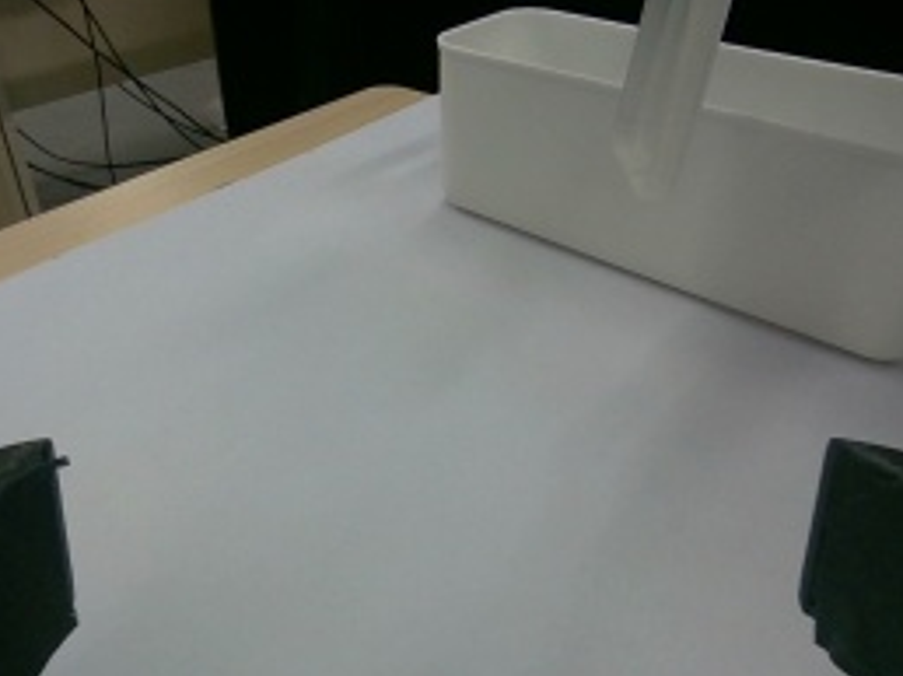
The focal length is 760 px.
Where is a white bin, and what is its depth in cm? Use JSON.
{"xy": [750, 215], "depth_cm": 33.9}
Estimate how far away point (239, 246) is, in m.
0.432
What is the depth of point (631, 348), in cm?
35.7
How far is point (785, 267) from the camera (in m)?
0.341
